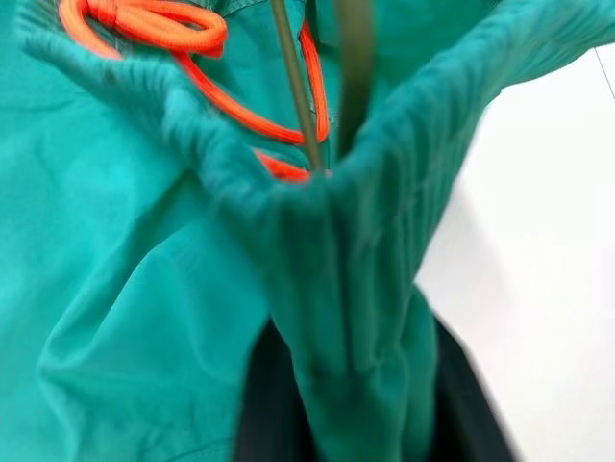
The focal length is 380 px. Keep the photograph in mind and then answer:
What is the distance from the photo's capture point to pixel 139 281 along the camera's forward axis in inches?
4.14

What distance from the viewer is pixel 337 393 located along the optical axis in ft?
0.187

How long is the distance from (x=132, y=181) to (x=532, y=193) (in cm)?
18.8

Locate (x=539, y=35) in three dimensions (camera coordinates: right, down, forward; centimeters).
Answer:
(4.3, -3.6, 6.9)

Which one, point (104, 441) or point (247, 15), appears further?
point (247, 15)

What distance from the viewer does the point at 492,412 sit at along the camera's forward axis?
0.056m

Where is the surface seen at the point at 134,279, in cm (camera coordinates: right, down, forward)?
(-4.8, 1.4, 10.6)

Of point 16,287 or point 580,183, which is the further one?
point 580,183

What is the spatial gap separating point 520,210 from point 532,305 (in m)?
0.048

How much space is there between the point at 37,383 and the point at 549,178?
0.238 meters

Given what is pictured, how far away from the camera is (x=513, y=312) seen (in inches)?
7.25

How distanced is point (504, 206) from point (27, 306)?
20.2cm

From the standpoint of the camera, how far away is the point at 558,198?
0.658 feet

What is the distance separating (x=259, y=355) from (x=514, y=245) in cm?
16.6

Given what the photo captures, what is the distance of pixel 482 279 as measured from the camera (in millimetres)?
178

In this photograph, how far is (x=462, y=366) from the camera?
0.203 feet

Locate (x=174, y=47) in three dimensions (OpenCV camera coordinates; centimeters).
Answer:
(-4.1, -5.9, 12.0)

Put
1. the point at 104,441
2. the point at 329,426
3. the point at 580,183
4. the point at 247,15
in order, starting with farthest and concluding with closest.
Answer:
the point at 580,183 > the point at 247,15 > the point at 104,441 > the point at 329,426

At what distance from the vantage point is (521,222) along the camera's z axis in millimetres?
190

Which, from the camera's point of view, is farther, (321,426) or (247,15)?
(247,15)

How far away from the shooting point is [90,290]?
4.27 inches

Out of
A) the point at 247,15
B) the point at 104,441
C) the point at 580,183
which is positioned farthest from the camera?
the point at 580,183

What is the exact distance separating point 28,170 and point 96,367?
7.3cm
